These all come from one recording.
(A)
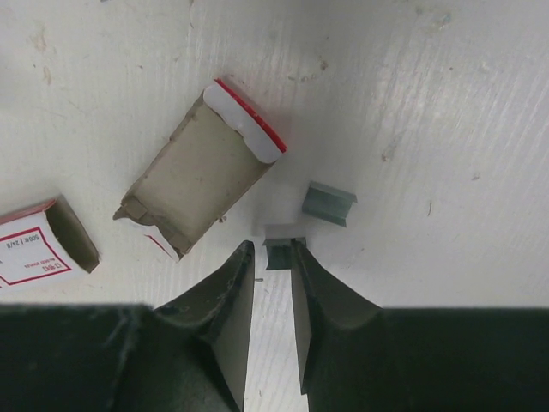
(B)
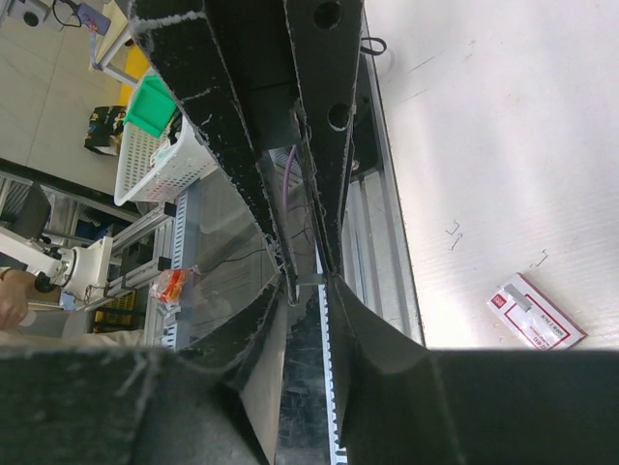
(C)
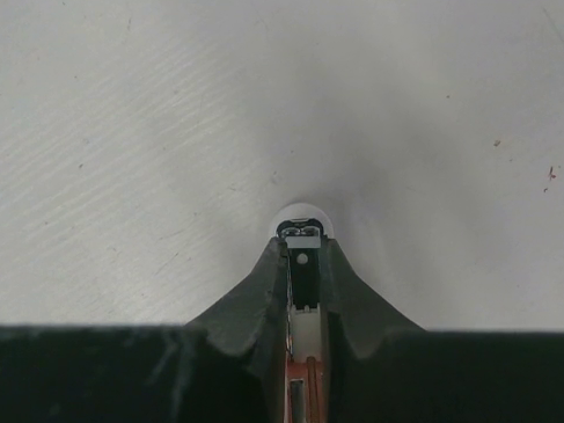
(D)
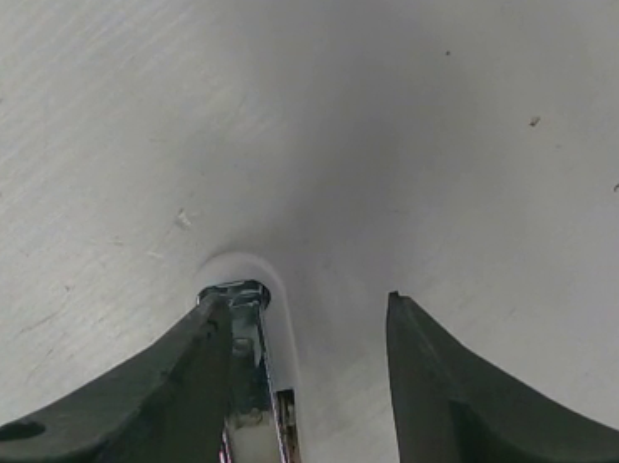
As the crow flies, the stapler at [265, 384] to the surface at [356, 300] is 3 cm.
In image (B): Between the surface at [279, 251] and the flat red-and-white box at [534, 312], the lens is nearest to the surface at [279, 251].
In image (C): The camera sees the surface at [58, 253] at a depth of 20 cm.
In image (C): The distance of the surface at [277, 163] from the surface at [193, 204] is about 4 cm.
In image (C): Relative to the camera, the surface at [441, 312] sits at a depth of 19 cm.
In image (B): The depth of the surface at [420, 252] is 40 cm.
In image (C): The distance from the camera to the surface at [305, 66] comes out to 19 cm.
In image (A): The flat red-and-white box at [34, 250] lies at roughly 16 cm from the camera.
